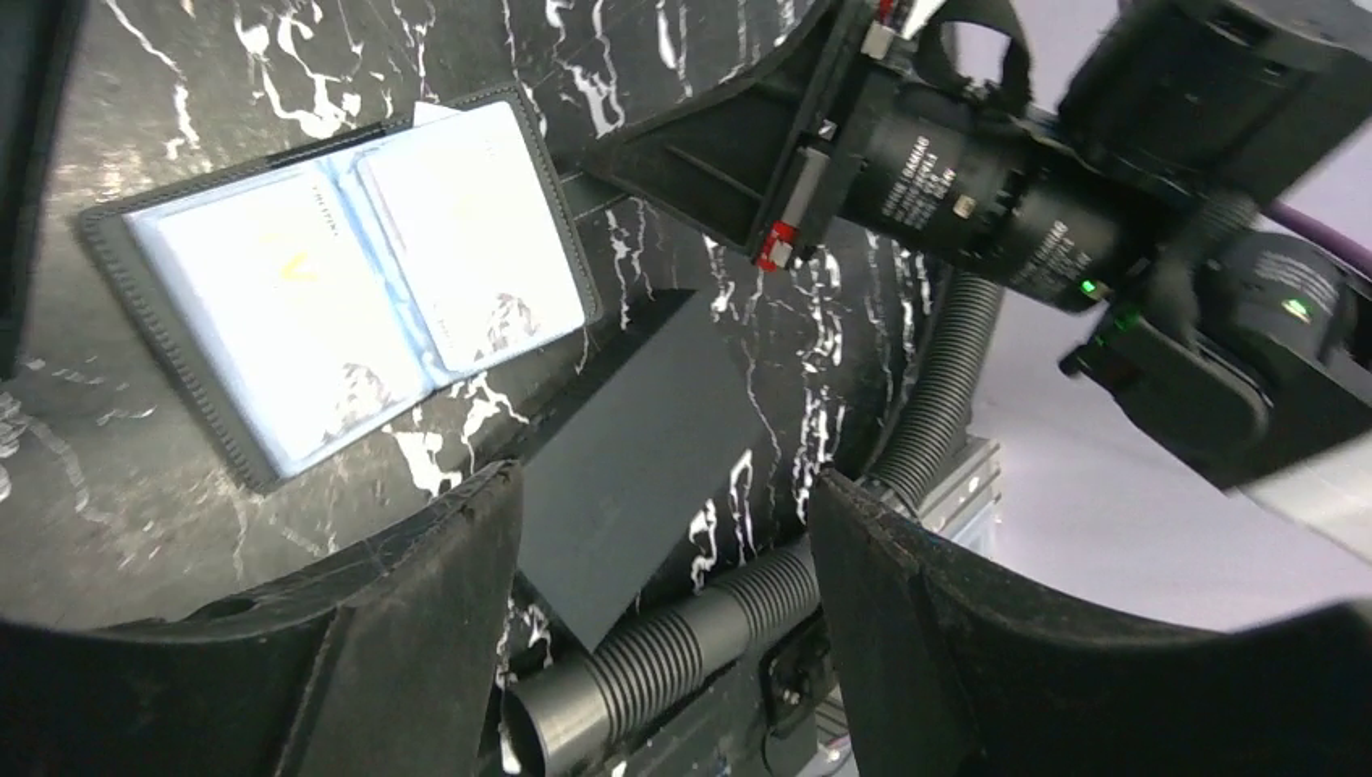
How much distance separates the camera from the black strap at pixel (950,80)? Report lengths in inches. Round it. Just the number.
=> 9
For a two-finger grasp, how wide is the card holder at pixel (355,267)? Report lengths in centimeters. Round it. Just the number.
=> 10
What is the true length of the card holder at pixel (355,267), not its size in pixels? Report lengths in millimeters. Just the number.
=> 159
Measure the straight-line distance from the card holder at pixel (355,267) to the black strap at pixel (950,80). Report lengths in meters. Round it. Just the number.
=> 0.22
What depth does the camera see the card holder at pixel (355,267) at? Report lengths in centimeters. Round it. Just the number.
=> 26
